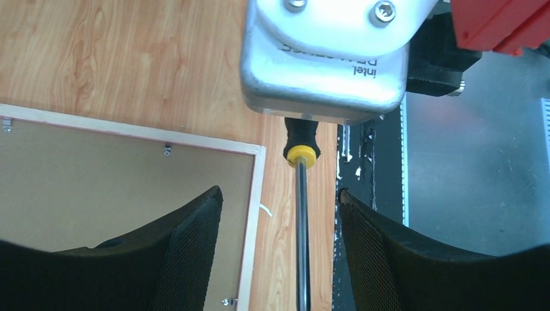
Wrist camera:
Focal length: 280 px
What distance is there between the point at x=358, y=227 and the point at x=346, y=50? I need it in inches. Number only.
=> 3
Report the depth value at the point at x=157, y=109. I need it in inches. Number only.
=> 15
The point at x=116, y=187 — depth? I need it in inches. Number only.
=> 13
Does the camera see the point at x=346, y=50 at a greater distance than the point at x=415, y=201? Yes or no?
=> no
